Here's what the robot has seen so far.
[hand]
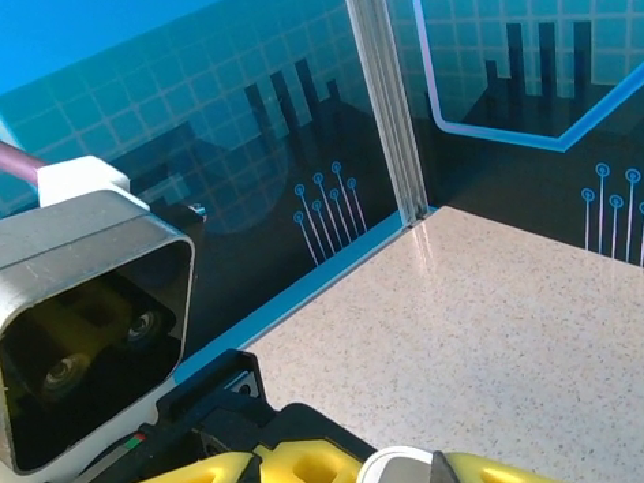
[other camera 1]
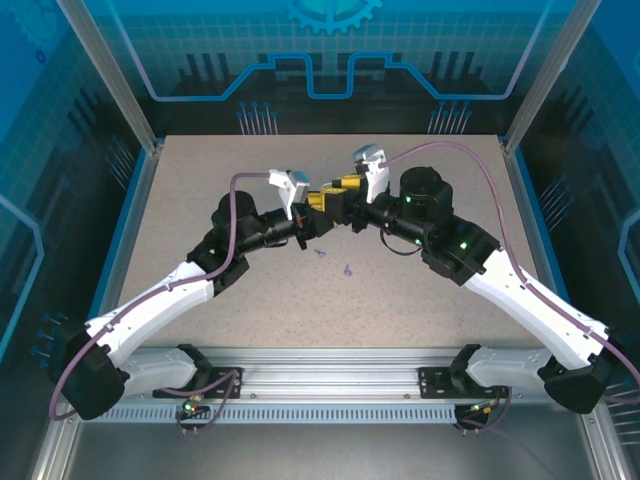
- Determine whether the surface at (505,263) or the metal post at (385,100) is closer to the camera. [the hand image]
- the surface at (505,263)
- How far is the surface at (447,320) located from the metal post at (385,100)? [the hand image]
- about 375 mm
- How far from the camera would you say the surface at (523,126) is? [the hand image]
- about 708 mm
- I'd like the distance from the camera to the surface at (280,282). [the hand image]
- about 857 mm
